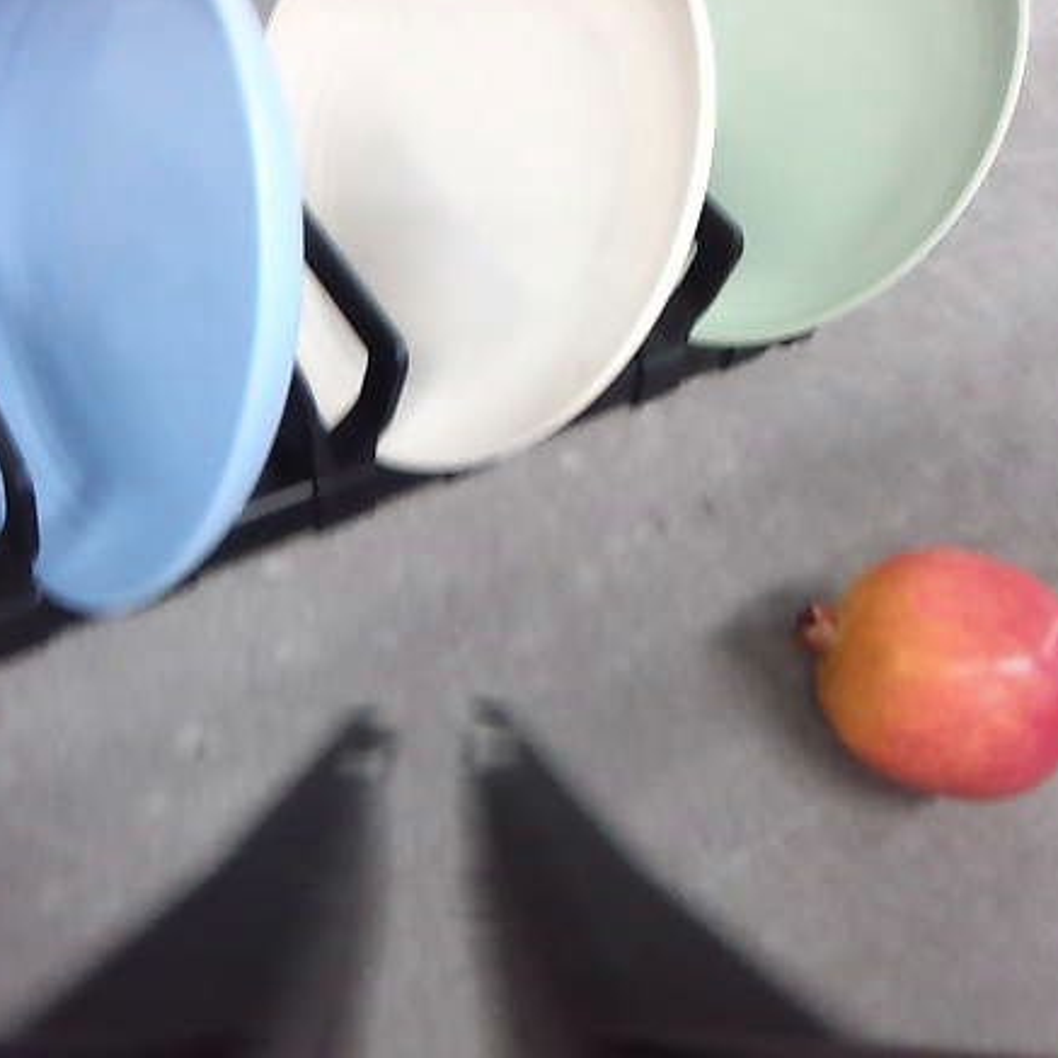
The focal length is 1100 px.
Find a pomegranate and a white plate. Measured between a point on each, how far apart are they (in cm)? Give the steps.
Pomegranate: pixel (955, 671), depth ≈ 33.1 cm
White plate: pixel (495, 165), depth ≈ 37.8 cm
Offset in the image plane ≈ 21.3 cm
Depth offset = 37.8 - 33.1 = 4.7 cm
Distance = sqrt(offset in the image plane^2 + depth offset^2) = sqrt(21.3^2 + 4.7^2) = 21.8 cm
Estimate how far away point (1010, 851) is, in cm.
37.1
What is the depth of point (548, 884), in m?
0.086
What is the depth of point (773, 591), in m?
0.417
